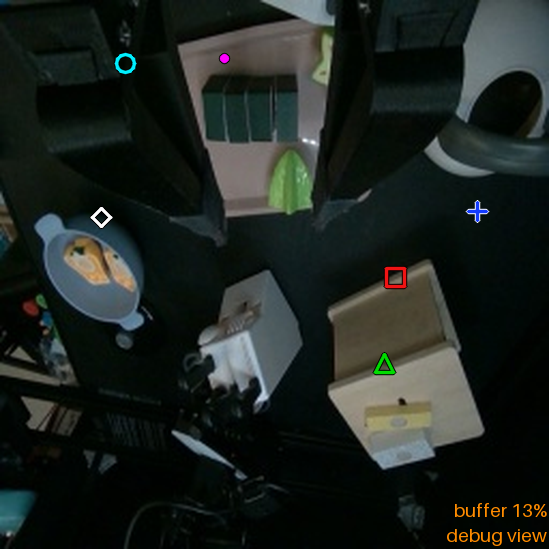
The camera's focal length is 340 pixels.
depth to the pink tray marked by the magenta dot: 35.3 centimeters
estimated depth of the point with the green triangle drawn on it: 42.2 centimeters
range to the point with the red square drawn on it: 48.4 centimeters
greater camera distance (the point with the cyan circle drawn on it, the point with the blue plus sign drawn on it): the point with the blue plus sign drawn on it
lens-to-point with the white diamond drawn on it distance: 46.2 centimeters
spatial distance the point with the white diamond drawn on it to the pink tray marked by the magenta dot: 24.2 centimeters
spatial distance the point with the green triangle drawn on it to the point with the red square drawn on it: 10.7 centimeters
